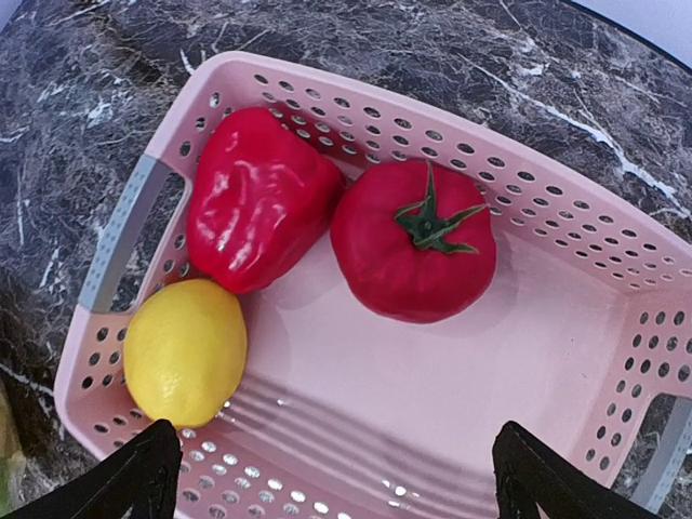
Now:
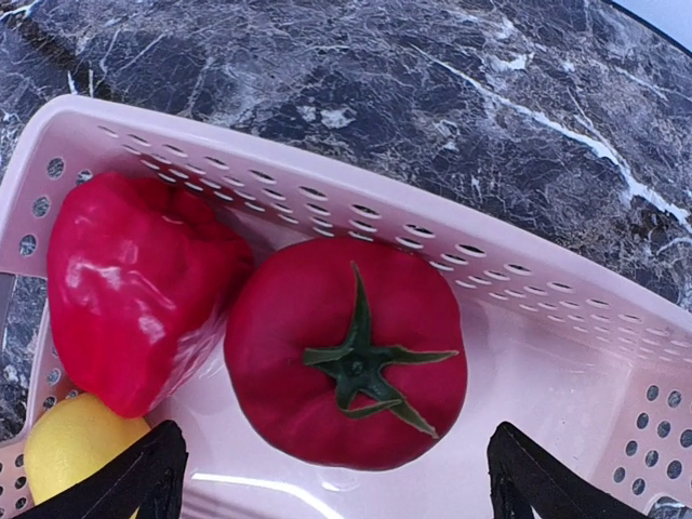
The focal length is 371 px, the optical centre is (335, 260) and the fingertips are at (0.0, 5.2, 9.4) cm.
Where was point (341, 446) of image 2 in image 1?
[413, 285]
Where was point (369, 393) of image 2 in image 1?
[434, 243]
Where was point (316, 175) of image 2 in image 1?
[409, 108]
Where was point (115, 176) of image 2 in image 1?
[263, 109]
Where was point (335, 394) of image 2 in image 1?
[413, 243]
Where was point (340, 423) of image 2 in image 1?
[415, 265]
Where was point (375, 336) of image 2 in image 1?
[438, 213]
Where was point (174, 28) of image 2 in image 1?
[276, 26]
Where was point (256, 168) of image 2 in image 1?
[371, 104]
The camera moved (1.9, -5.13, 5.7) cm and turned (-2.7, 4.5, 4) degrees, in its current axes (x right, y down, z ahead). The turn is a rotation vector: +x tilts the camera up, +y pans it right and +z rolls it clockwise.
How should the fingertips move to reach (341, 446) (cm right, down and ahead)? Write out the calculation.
Same point in image 1: (413, 285)
Lens distortion: too large to triangulate
Depth ≈ 9.8 cm
Right of the camera ≈ 0.1 cm
Down from the camera ≈ 5.3 cm
From the fingertips = (right, down, depth) - fingertips = (0.1, 5.3, 9.8) - (0.0, 5.2, 9.4) = (0.1, 0.1, 0.4) cm
Would closing now pinch that exact spot? yes
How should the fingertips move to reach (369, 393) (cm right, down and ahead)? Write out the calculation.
Same point in image 1: (434, 243)
Lens distortion: small
Without the rotation = (434, 243) rotated by (2.7, -4.5, -4) degrees = (402, 220)
Parallax in y = 220 - 393 = -173 px
Pixels from centre = 220 - 260 = -40 px
Depth = (focal length · move down - pixels from centre · move ahead) / parallax = (371 · (-5.13) - (-40) · 5.7) / (-173) = (-1903.23 - (-228)) / (-173) = -1675.23 / (-173) = 9.7 cm
Right of the camera = (x - centre x) · depth / focal length = (369 - 335) · 9.7 / 371 = 0.9 cm
Down from the camera = (y - centre y) · depth / focal length = (393 - 260) · 9.7 / 371 = 3.5 cm
From the fingertips = (right, down, depth) - fingertips = (0.9, 3.5, 9.7) - (0.0, 5.2, 9.4) = (0.9, -1.7, 0.3) cm
Would closing now pinch that exact spot? maybe
